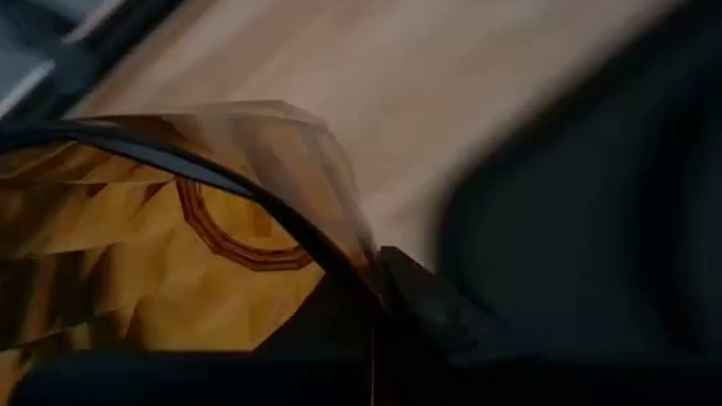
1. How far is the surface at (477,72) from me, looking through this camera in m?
Approximately 0.256 metres.
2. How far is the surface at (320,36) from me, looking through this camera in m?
Approximately 0.261 metres.
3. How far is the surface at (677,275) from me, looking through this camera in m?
Approximately 0.255 metres.
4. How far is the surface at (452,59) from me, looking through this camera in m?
Approximately 0.256 metres.
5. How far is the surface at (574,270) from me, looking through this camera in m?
Approximately 0.260 metres.
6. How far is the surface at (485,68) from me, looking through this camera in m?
Approximately 0.256 metres.
